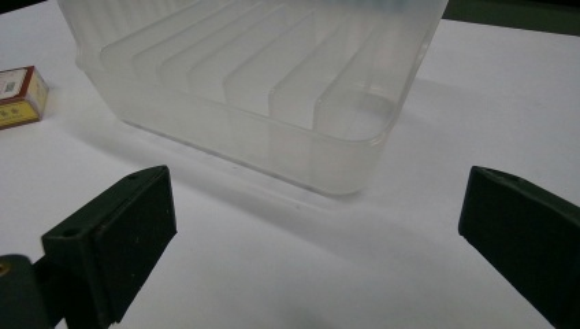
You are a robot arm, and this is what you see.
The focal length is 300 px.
Q: Could you check if the tub at (274, 102) is closer to the camera than 380 millimeters? Answer yes or no.
A: yes
Q: Estimate the camera's range to the carton at (21, 96). Use mm.
A: 231
Q: Could you work out the distance between point (473, 122) and point (84, 81)? Use mm.
A: 353
Q: distance camera point (478, 236)
Use mm.
A: 88
